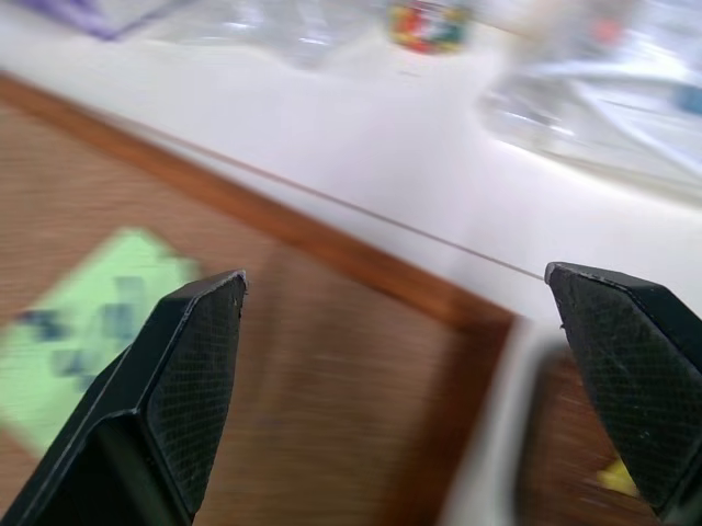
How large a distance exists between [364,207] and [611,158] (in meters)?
0.13

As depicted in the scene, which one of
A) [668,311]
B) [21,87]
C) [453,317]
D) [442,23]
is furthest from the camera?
[442,23]

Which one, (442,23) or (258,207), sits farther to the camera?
(442,23)

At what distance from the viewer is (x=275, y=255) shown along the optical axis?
185mm

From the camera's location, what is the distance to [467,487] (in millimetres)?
135

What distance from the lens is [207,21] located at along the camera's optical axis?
1.022 ft

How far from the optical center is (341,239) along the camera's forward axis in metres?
0.19

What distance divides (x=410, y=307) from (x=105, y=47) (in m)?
0.28

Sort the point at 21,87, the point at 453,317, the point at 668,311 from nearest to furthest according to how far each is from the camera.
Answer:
the point at 668,311 < the point at 453,317 < the point at 21,87

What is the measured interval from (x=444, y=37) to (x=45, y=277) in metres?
0.28

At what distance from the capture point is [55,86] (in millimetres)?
261

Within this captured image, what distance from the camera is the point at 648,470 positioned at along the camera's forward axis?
0.07 metres

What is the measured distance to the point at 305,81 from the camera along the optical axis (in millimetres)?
278

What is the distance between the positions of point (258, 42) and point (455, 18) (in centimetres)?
13.7

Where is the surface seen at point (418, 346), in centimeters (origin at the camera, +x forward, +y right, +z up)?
(16.3, 2.8, -3.2)

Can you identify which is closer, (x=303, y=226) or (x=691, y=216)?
(x=303, y=226)

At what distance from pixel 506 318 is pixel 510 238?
0.05 m

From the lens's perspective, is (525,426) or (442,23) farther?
(442,23)

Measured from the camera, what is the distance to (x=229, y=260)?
0.18 m

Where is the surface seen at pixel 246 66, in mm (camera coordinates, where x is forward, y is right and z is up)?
(285, -65, 130)

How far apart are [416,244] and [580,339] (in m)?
0.12

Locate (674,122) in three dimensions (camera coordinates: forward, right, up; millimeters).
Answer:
(206, 159, 68)

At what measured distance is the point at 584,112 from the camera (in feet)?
0.72
